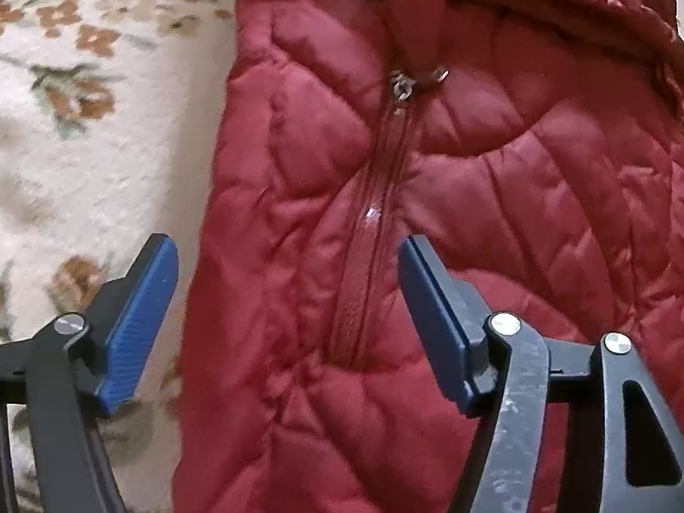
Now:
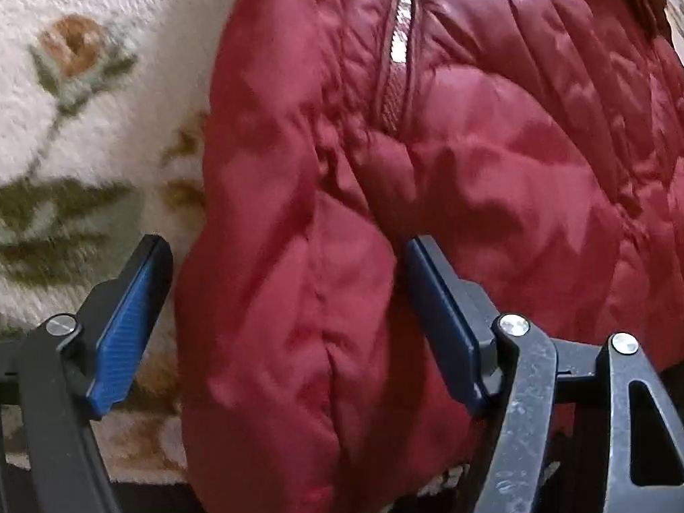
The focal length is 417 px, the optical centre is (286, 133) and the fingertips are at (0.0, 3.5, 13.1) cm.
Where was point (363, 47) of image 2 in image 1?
[320, 287]
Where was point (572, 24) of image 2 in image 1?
[570, 165]
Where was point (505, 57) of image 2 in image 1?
[481, 247]
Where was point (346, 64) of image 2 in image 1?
[301, 311]
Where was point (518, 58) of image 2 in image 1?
[497, 244]
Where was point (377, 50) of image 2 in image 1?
[336, 283]
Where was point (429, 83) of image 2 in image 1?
[388, 306]
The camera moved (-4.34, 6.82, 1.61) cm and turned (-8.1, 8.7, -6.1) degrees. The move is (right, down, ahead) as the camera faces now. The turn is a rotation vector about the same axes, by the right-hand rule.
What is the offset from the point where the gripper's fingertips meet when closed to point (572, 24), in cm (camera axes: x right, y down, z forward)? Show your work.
In image 1: (570, 165)
Lens distortion: too large to triangulate
Estimated depth ≈ 19.7 cm
Right of the camera ≈ 16.9 cm
Down from the camera ≈ -6.4 cm
Offset = (right, down, depth) − fingertips = (16.9, -6.4, 19.7) − (0.0, 3.5, 13.1) = (16.9, -9.9, 6.6) cm
Is that point where the fingertips would close? no
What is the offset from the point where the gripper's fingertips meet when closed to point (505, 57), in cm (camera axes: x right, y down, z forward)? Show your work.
In image 1: (481, 247)
Lens distortion: too large to triangulate
Estimated depth ≈ 16.7 cm
Right of the camera ≈ 9.9 cm
Down from the camera ≈ -3.4 cm
Offset = (right, down, depth) − fingertips = (9.9, -3.4, 16.7) − (0.0, 3.5, 13.1) = (9.9, -6.9, 3.6) cm
Is that point where the fingertips would close? no
